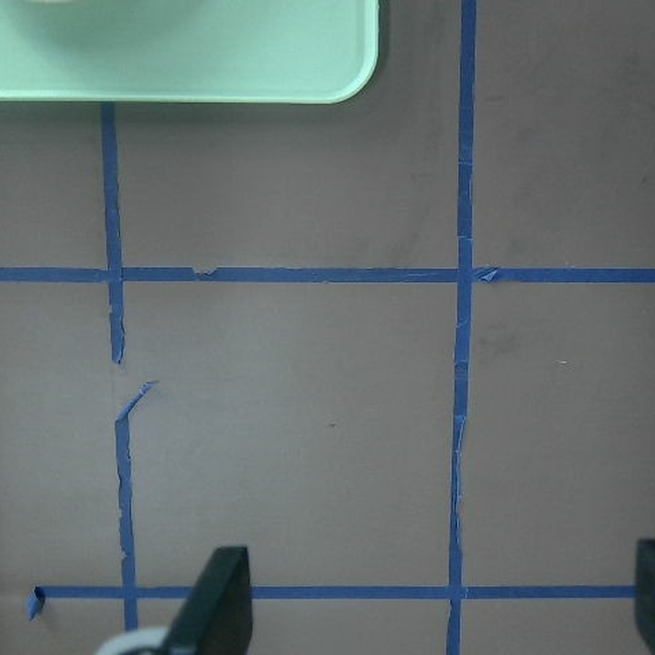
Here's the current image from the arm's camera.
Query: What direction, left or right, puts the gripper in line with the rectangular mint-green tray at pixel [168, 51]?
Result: left
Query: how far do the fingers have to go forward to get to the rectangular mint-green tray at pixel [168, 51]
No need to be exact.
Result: about 11 inches
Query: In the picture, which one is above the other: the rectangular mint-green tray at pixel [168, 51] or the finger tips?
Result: the rectangular mint-green tray at pixel [168, 51]
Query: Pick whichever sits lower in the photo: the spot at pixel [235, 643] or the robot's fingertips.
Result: the spot at pixel [235, 643]
